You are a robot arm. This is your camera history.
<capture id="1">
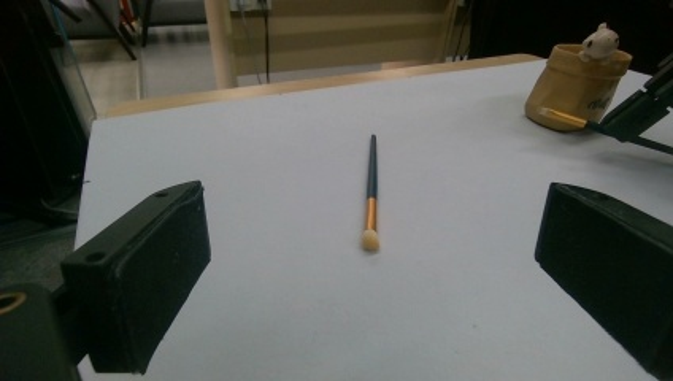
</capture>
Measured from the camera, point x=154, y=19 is three hundred fifteen centimetres away.
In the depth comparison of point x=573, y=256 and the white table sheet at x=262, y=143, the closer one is point x=573, y=256.
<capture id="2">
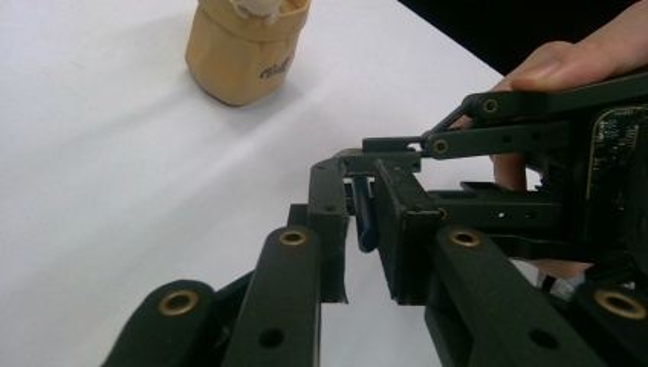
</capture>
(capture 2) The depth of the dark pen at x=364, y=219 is ten centimetres.
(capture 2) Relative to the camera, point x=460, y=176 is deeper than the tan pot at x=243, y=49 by nine centimetres.
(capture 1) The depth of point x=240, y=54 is one hundred fifty centimetres.
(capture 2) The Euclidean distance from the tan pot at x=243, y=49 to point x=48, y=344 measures nineteen centimetres.
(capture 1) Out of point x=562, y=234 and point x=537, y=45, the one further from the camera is point x=537, y=45.
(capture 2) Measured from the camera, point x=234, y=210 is twenty-two centimetres away.
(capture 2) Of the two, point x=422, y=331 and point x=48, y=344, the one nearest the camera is point x=48, y=344.
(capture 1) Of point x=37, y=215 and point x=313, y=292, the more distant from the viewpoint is point x=37, y=215.
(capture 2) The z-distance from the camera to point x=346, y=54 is thirty-six centimetres.
